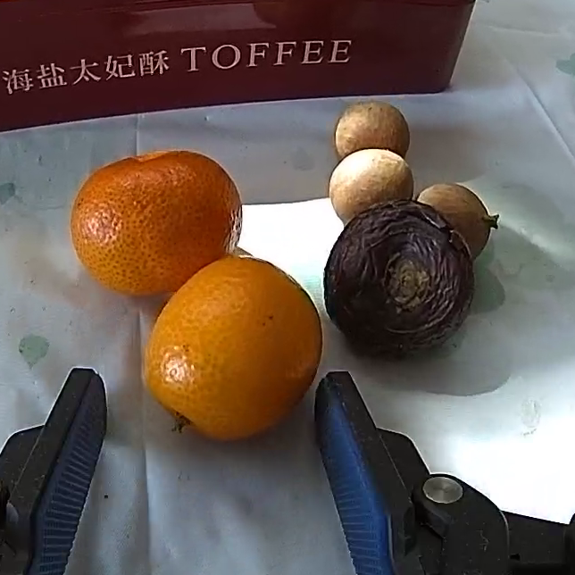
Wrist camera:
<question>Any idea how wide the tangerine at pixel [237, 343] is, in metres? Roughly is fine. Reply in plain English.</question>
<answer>To fit around the tangerine at pixel [237, 343], the fingers should spread 0.03 metres.</answer>
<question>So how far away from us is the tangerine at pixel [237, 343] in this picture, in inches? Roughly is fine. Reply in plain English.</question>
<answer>The camera is separated from the tangerine at pixel [237, 343] by 4 inches.</answer>
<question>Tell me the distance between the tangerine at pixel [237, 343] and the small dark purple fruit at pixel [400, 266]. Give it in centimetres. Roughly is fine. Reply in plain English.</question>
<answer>A string stretched from the tangerine at pixel [237, 343] to the small dark purple fruit at pixel [400, 266] would measure 5 centimetres.</answer>
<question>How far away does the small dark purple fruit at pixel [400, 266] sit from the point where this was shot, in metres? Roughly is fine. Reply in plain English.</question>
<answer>The range from the camera to the small dark purple fruit at pixel [400, 266] is 0.12 metres.</answer>
